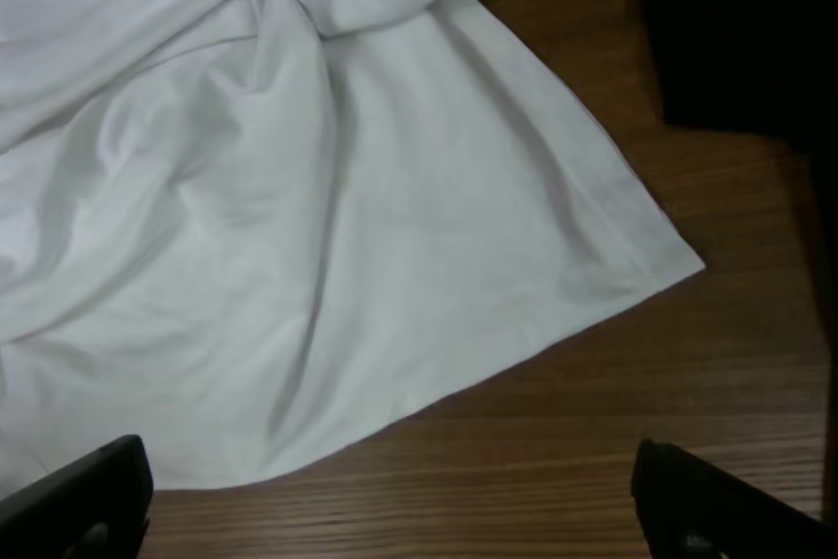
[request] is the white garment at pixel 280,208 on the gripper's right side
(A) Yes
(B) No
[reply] B
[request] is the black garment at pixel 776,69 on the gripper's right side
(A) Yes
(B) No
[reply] A
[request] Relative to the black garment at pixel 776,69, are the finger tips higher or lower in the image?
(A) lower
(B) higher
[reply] A
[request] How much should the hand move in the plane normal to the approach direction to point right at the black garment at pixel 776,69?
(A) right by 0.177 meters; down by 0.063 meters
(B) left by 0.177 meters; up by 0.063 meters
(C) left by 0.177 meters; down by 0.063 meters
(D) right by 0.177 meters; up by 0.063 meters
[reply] D
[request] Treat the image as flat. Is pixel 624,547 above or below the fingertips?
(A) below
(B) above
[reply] A
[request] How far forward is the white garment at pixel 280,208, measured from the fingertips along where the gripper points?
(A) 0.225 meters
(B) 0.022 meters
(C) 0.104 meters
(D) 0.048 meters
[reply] A
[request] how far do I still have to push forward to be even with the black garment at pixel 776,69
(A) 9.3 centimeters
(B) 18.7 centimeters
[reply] B
